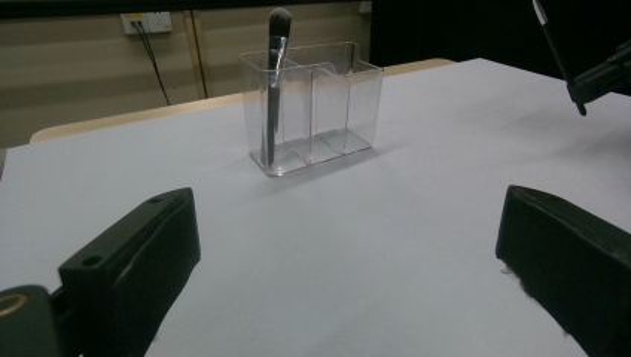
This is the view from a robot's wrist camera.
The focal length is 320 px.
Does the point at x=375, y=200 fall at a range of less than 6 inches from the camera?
No.
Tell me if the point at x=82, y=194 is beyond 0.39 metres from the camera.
No.
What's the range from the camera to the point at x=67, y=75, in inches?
45.8
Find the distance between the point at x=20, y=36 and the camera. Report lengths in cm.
105.1
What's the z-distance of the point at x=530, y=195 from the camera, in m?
0.075
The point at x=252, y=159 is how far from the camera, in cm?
33.0
